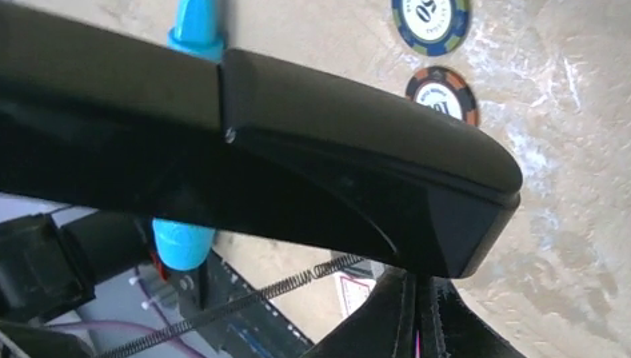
Prompt: Say the depth of the point at (x=242, y=162). Answer in a sentence.
Response: It's roughly 93 millimeters from the lens.

Prompt: Give me the depth of the thin stretched spring at (x=234, y=309). Answer in a sentence.
Response: The depth is 503 millimeters.

Prompt: Depth of the point at (x=266, y=155) from the viewer? Tell me briefly.
Response: Looks like 92 millimeters.

